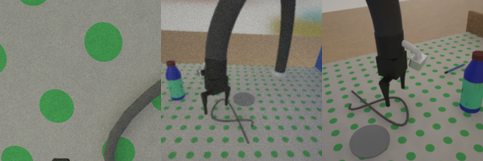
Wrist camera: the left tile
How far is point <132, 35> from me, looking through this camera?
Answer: 12.9 centimetres
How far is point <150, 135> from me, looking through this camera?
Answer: 13.6 centimetres
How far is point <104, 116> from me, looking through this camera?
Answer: 14.0 centimetres
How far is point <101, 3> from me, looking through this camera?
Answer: 13.0 centimetres
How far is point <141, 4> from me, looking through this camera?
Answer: 12.5 centimetres
